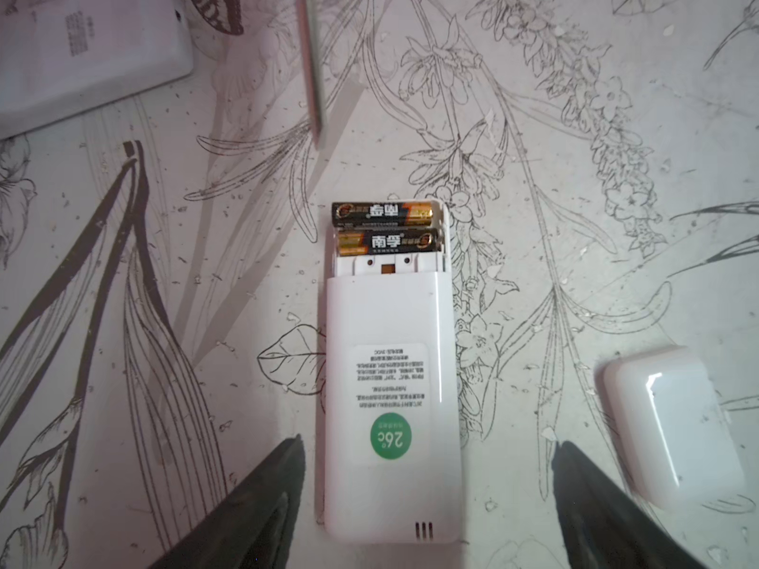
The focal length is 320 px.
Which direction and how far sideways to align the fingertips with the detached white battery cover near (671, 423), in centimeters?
right by 9.6 cm

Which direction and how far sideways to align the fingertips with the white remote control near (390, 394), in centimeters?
left by 1.3 cm

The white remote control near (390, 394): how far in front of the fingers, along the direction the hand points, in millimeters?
31 mm

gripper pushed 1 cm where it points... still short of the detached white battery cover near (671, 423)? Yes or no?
yes

